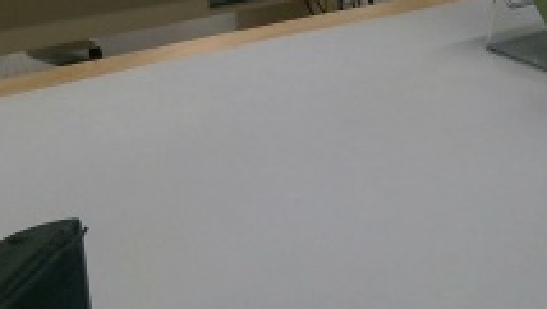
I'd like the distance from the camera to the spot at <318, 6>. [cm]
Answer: 173.0 cm
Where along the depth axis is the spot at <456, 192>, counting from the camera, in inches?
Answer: 10.7 in
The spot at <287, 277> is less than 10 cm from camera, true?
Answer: No
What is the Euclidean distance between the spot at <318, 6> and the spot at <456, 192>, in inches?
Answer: 60.3 in
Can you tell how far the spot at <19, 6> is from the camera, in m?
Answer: 1.327 m
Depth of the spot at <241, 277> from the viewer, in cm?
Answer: 22.3 cm
